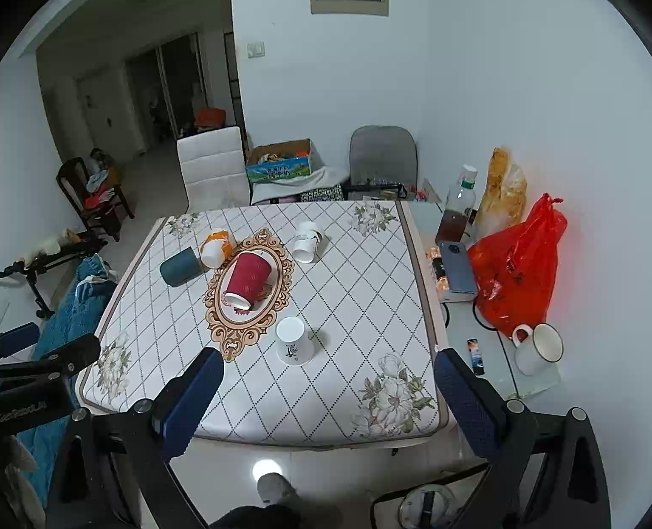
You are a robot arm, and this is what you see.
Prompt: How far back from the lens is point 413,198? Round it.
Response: The z-distance from the camera to point 413,198 is 139 centimeters.

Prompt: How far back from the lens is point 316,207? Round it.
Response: The distance between the lens and point 316,207 is 85 centimeters.

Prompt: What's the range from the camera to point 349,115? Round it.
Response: The camera sees point 349,115 at a depth of 131 centimeters.

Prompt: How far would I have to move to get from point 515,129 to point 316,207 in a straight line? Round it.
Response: The direct distance between point 515,129 and point 316,207 works out to 68 centimeters.

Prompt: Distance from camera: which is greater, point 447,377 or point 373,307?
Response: Between point 373,307 and point 447,377, the one that lies farther from the camera is point 373,307.

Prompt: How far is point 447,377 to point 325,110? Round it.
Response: The 3D distance between point 447,377 and point 325,110 comes to 152 centimeters.

